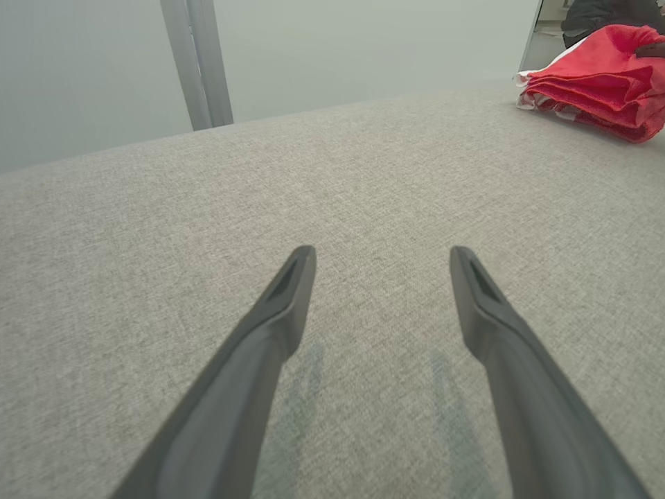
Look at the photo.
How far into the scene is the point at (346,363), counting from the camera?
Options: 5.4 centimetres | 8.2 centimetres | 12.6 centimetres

12.6 centimetres

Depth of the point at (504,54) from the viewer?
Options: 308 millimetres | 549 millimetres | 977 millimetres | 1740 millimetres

977 millimetres

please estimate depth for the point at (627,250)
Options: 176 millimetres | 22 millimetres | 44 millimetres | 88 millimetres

176 millimetres

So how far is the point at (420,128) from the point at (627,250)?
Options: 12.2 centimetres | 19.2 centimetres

19.2 centimetres

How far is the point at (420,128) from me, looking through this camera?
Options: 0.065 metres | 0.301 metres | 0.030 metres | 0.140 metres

0.301 metres

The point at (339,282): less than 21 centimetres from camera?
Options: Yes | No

Yes

